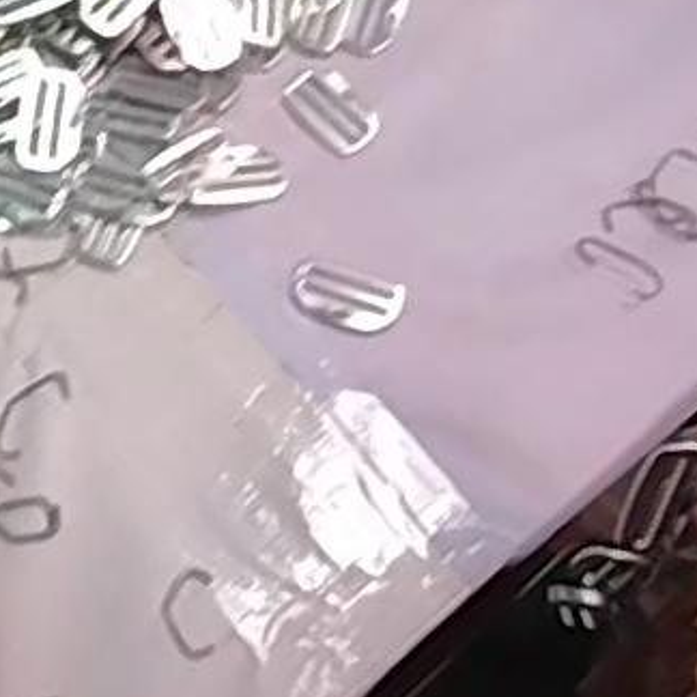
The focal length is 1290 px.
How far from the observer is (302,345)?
551mm

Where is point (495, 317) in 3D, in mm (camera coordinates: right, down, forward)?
(64, -14, 558)

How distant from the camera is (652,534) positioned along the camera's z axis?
0.38 meters

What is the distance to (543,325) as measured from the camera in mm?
557

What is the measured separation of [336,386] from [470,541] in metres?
0.09

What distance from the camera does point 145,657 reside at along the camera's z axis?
19.71 inches

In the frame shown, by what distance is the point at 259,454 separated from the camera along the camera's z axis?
53.2 centimetres

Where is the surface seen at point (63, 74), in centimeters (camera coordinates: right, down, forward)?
(-13.1, -12.6, 58.7)

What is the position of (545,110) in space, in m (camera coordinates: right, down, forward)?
(0.092, -0.111, 0.601)

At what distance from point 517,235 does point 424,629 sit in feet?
0.58

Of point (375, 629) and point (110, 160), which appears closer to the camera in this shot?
point (375, 629)

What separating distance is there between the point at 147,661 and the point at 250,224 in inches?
7.51

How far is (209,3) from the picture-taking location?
0.60m

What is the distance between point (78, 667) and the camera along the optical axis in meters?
0.50

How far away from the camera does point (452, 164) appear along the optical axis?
23.10 inches

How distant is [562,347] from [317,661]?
16.6 cm

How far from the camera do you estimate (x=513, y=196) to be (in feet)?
1.91

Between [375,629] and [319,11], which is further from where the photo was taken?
[319,11]

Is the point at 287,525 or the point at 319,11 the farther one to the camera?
the point at 319,11

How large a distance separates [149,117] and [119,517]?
0.18 meters

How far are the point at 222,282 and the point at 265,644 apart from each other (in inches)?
6.08
